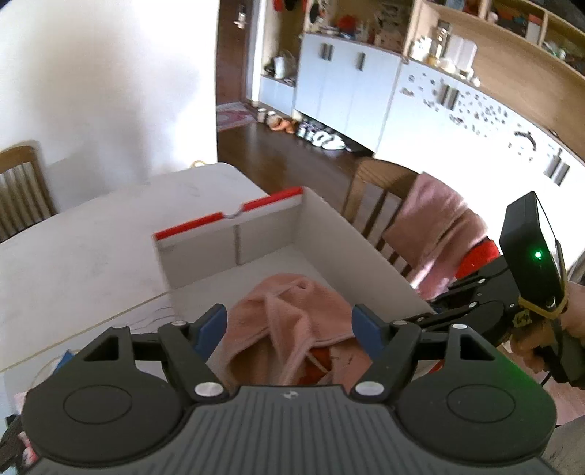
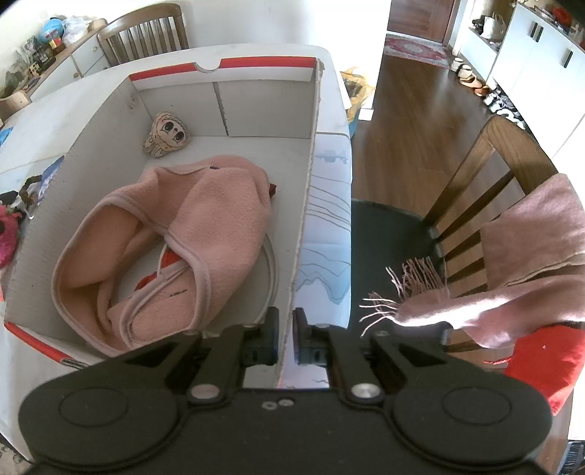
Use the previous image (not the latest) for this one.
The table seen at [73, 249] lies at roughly 370 millimeters from the camera.
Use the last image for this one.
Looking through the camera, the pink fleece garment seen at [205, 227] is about 197 millimeters away.
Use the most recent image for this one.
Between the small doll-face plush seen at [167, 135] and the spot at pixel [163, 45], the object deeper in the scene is the spot at pixel [163, 45].
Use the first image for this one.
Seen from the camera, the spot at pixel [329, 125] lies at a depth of 2207 millimeters.
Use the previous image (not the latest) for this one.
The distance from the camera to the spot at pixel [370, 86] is 1709 millimeters.
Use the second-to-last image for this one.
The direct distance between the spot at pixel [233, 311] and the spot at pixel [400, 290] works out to 190 millimeters.
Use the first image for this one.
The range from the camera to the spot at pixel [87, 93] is 731 millimeters.
